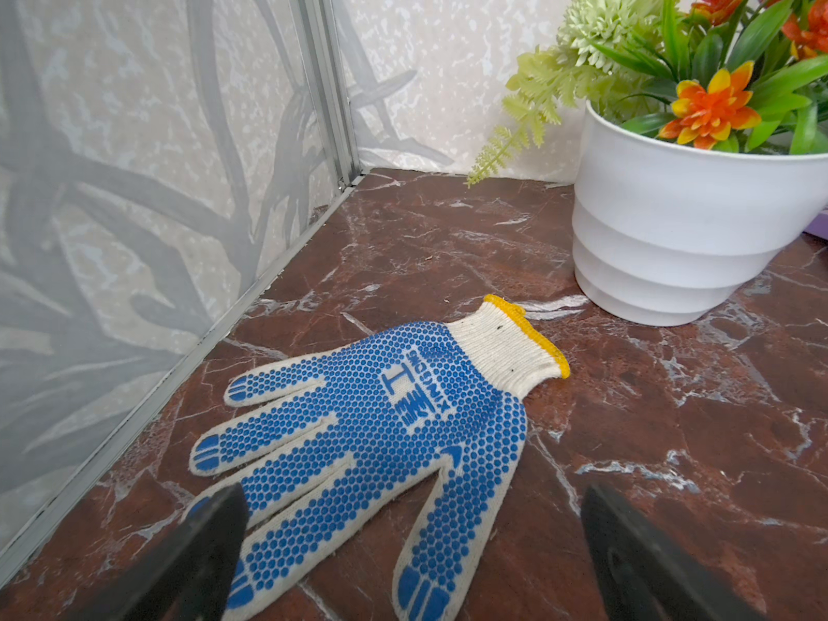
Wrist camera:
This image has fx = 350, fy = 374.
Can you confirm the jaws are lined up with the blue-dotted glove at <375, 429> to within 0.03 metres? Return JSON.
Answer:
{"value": false}
